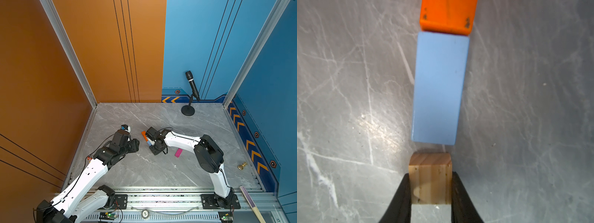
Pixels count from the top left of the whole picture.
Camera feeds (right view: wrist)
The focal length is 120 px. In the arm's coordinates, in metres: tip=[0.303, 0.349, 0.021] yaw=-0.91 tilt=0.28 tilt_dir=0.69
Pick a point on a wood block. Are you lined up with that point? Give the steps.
Wood block: pixel (430, 165)
Spot straight below the gripper: (433, 180)
Offset right in the picture ≈ -0.002 m
Offset up in the picture ≈ 0.017 m
Picture right, in the arm's axes = (cos(yaw), sin(yaw)) = (cos(-0.91), sin(-0.91)) = (0.614, -0.790)
Picture up, in the arm's axes = (-sin(yaw), cos(yaw)) = (0.790, 0.614)
Move = offset right × picture right + offset up × picture up = -0.002 × (0.614, -0.790) + 0.017 × (0.790, 0.614) = (0.012, 0.012) m
Goal = tip + move = (0.303, 0.349) + (0.012, 0.012) = (0.315, 0.361) m
Length of the move = √(0.012² + 0.012²) = 0.017 m
Lined up (within 0.02 m)? 0.017 < 0.02, so yes
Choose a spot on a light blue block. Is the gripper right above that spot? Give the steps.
Light blue block: pixel (439, 86)
Spot straight below the gripper: (433, 180)
Offset right in the picture ≈ 0.003 m
Offset up in the picture ≈ 0.066 m
Picture right, in the arm's axes = (cos(yaw), sin(yaw)) = (cos(-0.91), sin(-0.91)) = (0.614, -0.790)
Picture up, in the arm's axes = (-sin(yaw), cos(yaw)) = (0.790, 0.614)
Move = offset right × picture right + offset up × picture up = 0.003 × (0.614, -0.790) + 0.066 × (0.790, 0.614) = (0.054, 0.038) m
Goal = tip + move = (0.303, 0.349) + (0.054, 0.038) = (0.357, 0.387) m
Length of the move = √(0.054² + 0.038²) = 0.066 m
Lined up (within 0.02 m)? 0.066 ≥ 0.02, so no
